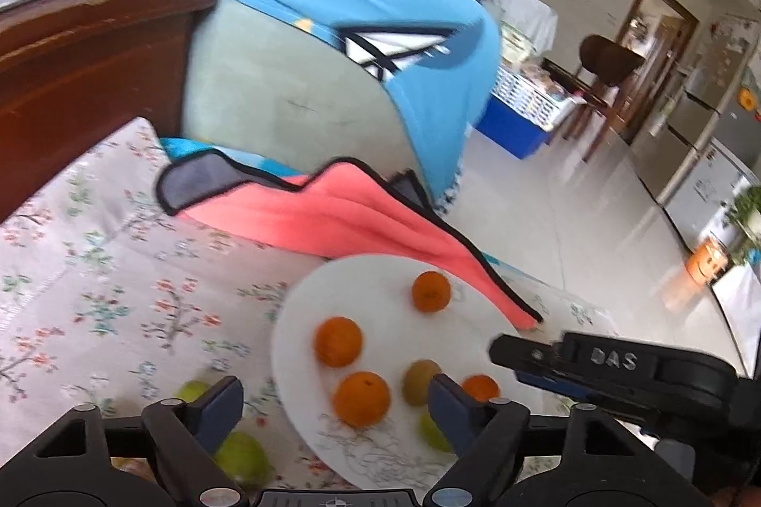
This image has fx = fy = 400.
### Does the width of the orange seen at (361, 398) fall short of 1.5 centimetres?
No

### In the wrist camera image, does the dark wooden cabinet seen at (34, 96) need to be moved right or left to be at the orange seen at (361, 398)?
Right

### For the dark wooden cabinet seen at (34, 96) to reach the orange seen at (361, 398), which vertical direction in the image does it need to move?
Down

